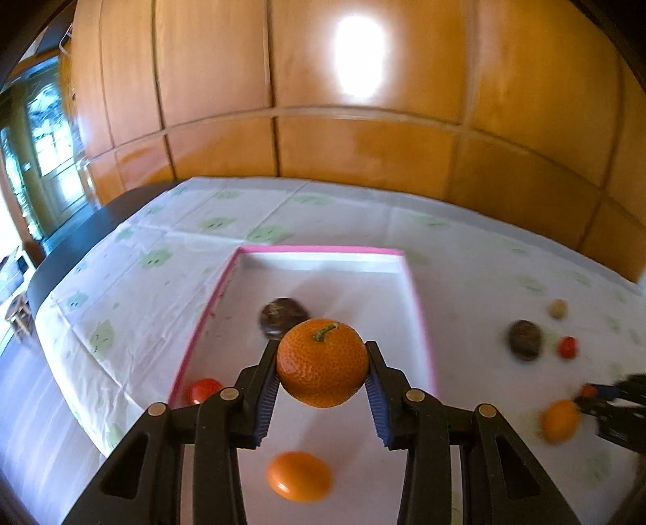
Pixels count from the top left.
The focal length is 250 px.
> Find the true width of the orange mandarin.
That'd be about 0.037 metres.
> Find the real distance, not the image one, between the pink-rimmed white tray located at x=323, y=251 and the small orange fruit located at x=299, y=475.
About 0.214 metres, straight-line.
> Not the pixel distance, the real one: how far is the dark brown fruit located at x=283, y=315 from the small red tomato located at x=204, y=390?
Estimated: 0.089 metres.
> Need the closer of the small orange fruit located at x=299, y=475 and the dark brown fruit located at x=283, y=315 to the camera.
It looks like the small orange fruit is nearer.
